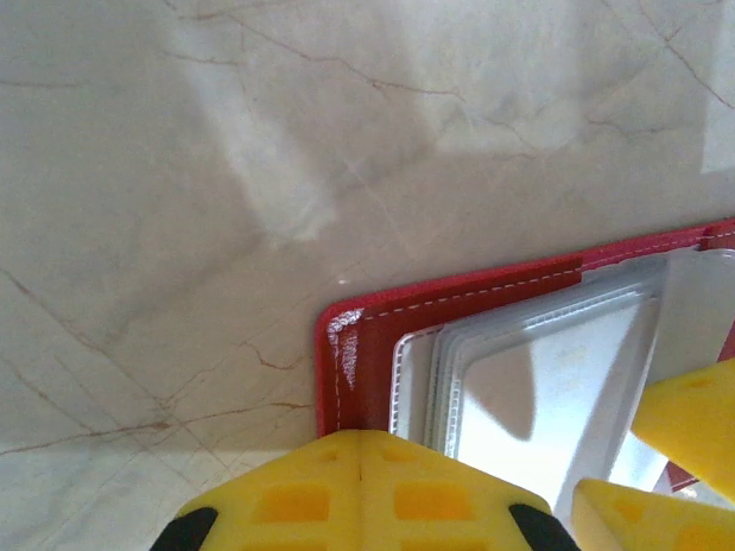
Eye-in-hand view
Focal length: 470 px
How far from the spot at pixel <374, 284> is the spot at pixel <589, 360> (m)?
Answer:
0.055
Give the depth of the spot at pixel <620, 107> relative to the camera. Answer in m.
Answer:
0.091
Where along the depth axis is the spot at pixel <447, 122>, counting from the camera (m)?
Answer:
0.076
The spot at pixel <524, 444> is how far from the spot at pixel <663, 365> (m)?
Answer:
0.050
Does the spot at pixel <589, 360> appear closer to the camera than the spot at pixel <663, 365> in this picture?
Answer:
Yes
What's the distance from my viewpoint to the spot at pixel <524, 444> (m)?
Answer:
0.104
